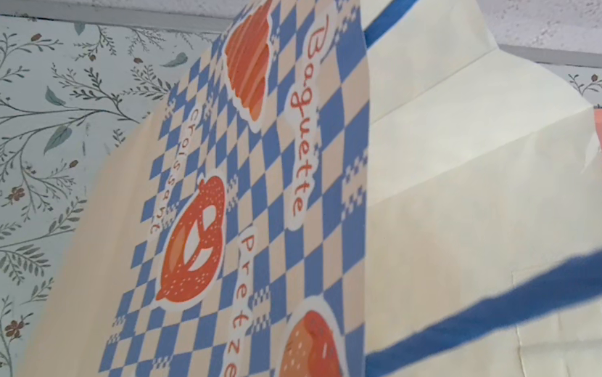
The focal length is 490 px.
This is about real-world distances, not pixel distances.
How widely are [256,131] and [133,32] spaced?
0.448m

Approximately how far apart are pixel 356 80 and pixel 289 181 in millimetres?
30

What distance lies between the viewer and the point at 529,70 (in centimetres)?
22.1

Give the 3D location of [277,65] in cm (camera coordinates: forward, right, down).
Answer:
(15.2, -0.6, -3.4)

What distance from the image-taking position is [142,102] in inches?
19.94

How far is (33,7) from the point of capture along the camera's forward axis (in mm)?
567

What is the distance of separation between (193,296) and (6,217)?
14.05 inches

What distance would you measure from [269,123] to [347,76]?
1.35 inches

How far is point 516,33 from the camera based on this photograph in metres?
0.587

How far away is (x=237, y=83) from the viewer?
0.174 metres

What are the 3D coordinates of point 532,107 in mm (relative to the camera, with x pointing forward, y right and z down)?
(231, 113, -36)

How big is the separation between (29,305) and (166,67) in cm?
24.7

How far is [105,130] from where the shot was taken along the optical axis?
489 mm

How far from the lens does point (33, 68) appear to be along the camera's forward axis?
520 mm

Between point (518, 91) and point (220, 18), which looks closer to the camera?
point (518, 91)

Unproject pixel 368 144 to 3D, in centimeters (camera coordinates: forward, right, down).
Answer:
(10.6, 1.5, -0.9)

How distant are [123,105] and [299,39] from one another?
0.399 meters

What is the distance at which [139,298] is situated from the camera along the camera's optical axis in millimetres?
182

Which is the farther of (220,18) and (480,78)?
(220,18)

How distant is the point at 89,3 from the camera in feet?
1.920
